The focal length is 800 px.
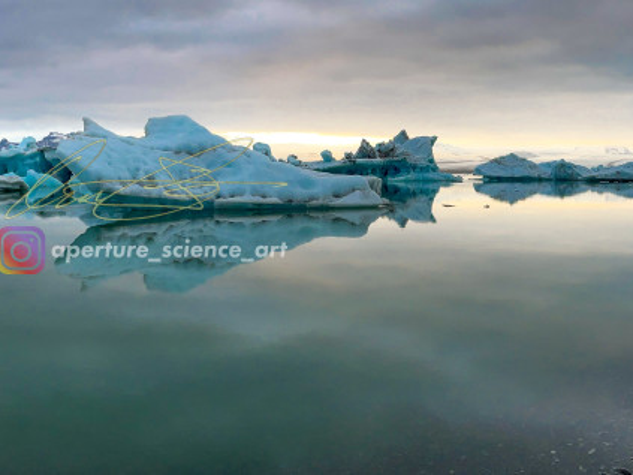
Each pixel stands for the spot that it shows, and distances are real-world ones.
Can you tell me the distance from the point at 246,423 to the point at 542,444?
3.49ft

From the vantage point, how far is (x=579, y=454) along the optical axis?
3084 millimetres

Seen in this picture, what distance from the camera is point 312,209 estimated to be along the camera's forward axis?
1549 centimetres

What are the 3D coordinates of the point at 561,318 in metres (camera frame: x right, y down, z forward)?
(1.45, 0.50, 5.37)

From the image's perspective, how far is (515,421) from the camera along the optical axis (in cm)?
335

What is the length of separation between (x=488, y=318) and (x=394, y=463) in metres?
2.53

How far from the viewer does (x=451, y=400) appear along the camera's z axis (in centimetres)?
354

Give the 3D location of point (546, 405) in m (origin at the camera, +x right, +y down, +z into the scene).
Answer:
(0.91, 0.69, 3.57)

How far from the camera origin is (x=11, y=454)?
2.63 meters

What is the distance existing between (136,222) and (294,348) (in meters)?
8.25

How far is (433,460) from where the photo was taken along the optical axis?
2.91m

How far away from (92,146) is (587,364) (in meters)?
12.1

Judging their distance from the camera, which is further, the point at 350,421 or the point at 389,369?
the point at 389,369

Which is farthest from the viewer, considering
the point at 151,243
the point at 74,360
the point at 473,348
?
the point at 151,243

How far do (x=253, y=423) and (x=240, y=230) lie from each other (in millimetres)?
7983

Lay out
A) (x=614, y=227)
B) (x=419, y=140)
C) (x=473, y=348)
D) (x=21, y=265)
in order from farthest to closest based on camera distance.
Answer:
(x=419, y=140), (x=614, y=227), (x=21, y=265), (x=473, y=348)

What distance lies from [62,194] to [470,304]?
15.6 m

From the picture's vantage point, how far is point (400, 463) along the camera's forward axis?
9.40 ft

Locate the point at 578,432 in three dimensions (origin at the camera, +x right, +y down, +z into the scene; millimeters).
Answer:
(950, 730, 3298)

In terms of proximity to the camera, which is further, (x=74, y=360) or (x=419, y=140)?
(x=419, y=140)

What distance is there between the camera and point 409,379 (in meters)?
3.81

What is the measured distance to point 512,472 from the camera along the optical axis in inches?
113

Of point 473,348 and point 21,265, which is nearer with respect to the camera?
point 473,348
